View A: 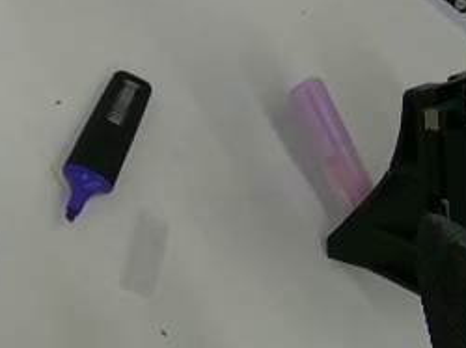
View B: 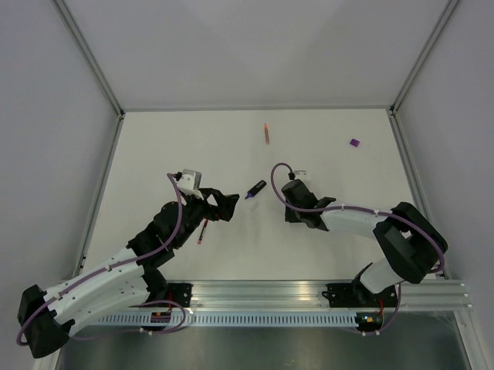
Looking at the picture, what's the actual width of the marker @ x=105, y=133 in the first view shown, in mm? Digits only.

26

